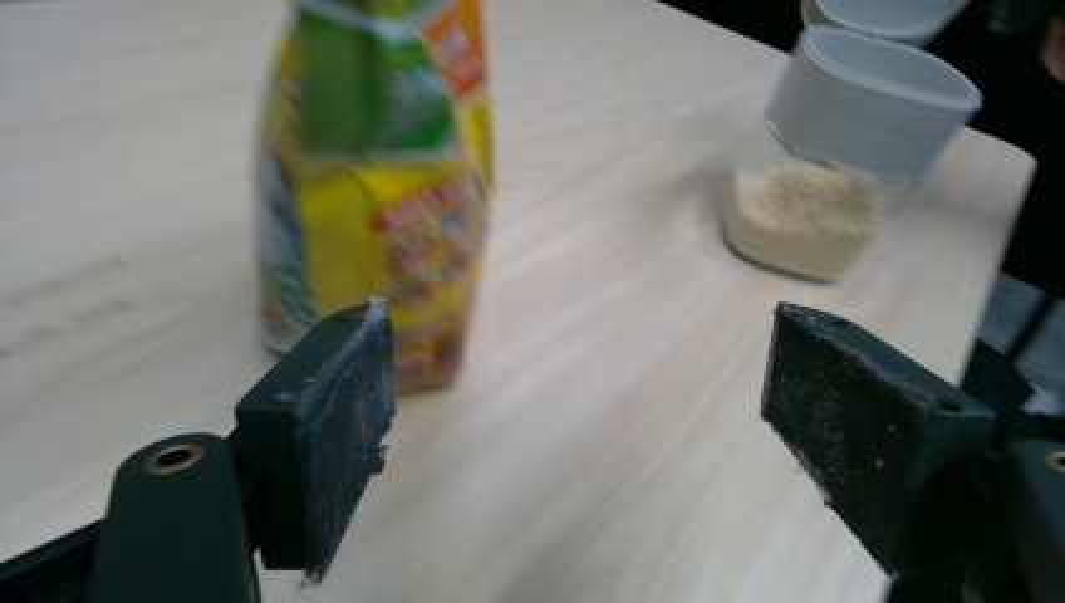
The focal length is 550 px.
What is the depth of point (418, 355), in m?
0.177
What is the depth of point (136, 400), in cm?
18.1
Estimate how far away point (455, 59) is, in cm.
13.4
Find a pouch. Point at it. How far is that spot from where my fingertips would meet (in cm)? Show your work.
Where the fingertips would meet: at (579, 338), depth ≈ 11.4 cm
Pouch: at (378, 189), depth ≈ 13.4 cm
Ahead = object depth − fingertip depth = 13.4 − 11.4 = 2.0 cm
Right of the fingertips ≈ -4.8 cm
Down from the fingertips ≈ -3.5 cm
Total distance = √(ahead² + right² + down²) = √(2.0² + (-4.8)² + (-3.5)²) = 6.3 cm
